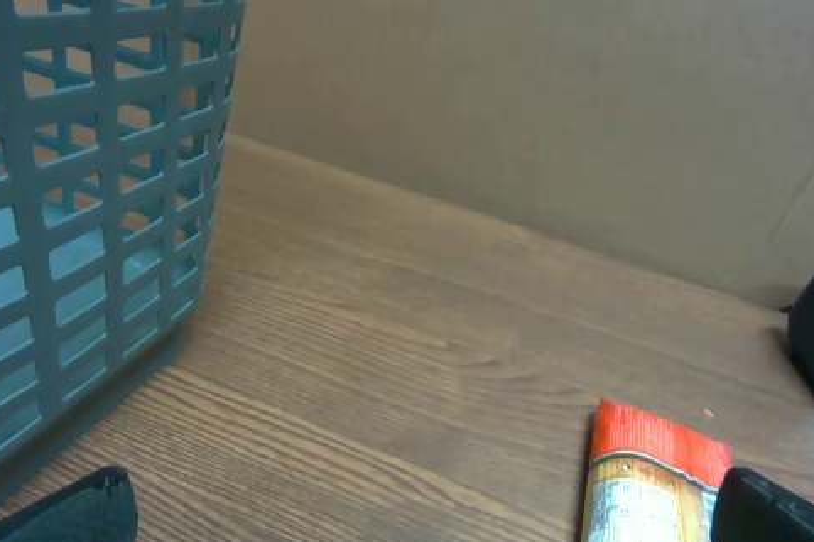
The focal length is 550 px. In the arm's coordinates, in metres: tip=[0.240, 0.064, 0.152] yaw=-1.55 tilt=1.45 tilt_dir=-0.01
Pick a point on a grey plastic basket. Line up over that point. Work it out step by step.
Grey plastic basket: at (34, 220)
Going straight down, the gripper lands: below the picture
Error right in the picture ≈ -0.124 m
Error up in the picture ≈ 0.105 m
Picture right, in the arm's axes = (cos(yaw), sin(yaw)) = (cos(-1.55), sin(-1.55)) = (0.021, -1.000)
Picture up, in the arm's axes = (-sin(yaw), cos(yaw)) = (1.000, 0.021)
Move = error right × picture right + error up × picture up = -0.124 × (0.021, -1.000) + 0.105 × (1.000, 0.021) = (0.102, 0.126) m
Target = tip + move = (0.240, 0.064) + (0.102, 0.126) = (0.342, 0.190) m
Length of the move = √(0.102² + 0.126²) = 0.162 m
Already lined up (within 0.02 m)? 0.162 ≥ 0.02, so no
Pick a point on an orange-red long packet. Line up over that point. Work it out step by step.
Orange-red long packet: at (649, 517)
Going straight down, the gripper lands: below the picture
Error right in the picture ≈ 0.148 m
Error up in the picture ≈ 0.107 m
Picture right, in the arm's axes = (cos(yaw), sin(yaw)) = (cos(-1.55), sin(-1.55)) = (0.021, -1.000)
Picture up, in the arm's axes = (-sin(yaw), cos(yaw)) = (1.000, 0.021)
Move = error right × picture right + error up × picture up = 0.148 × (0.021, -1.000) + 0.107 × (1.000, 0.021) = (0.110, -0.146) m
Target = tip + move = (0.240, 0.064) + (0.110, -0.146) = (0.350, -0.082) m
Length of the move = √(0.110² + (-0.146)²) = 0.183 m
Already lined up (within 0.02 m)? 0.183 ≥ 0.02, so no
